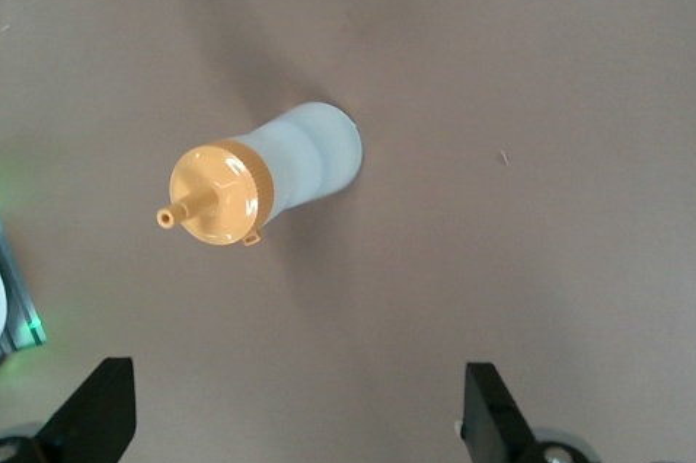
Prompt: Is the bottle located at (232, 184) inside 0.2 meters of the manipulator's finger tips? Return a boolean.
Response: True

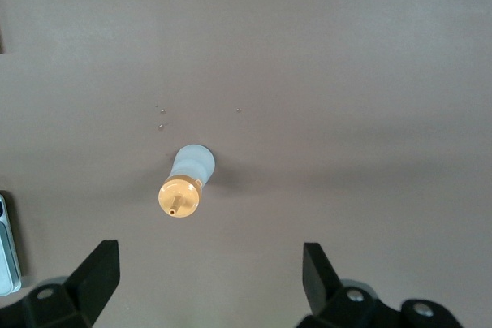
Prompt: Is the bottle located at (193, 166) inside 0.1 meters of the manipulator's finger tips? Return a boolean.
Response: False

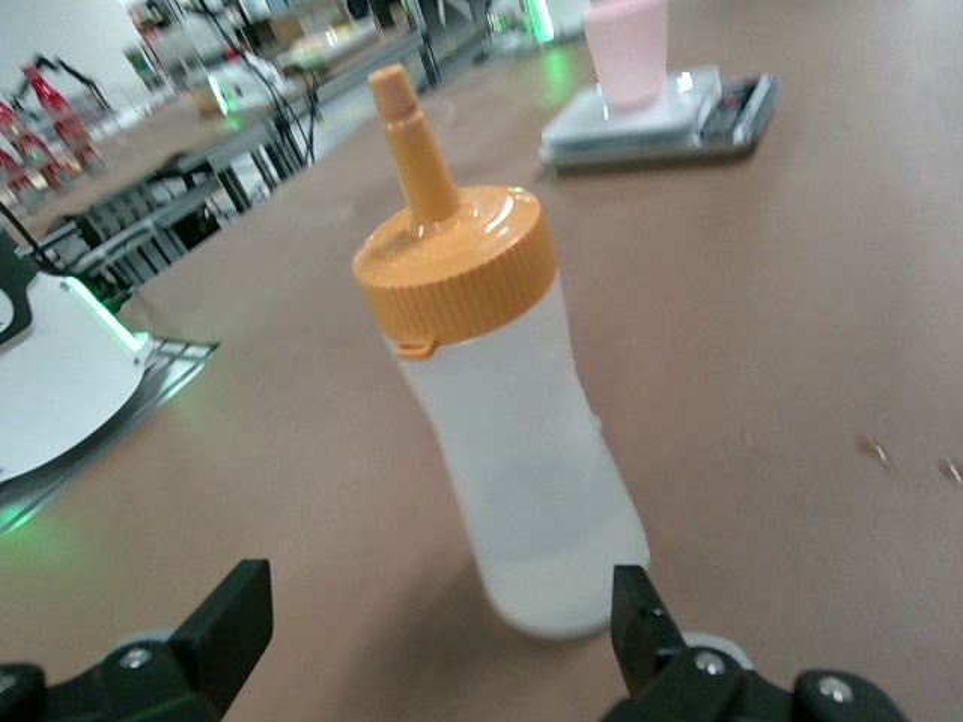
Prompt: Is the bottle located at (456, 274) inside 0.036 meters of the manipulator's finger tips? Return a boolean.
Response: False

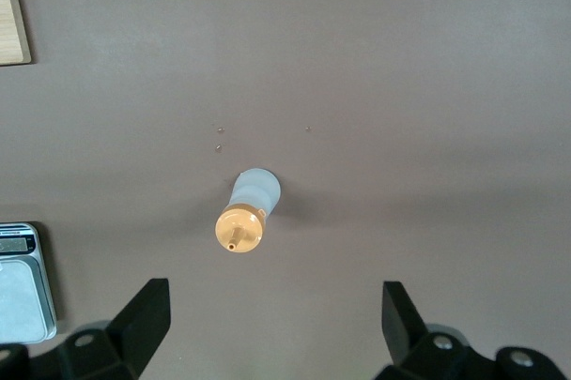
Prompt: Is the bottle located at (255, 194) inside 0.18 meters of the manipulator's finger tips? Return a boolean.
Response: False

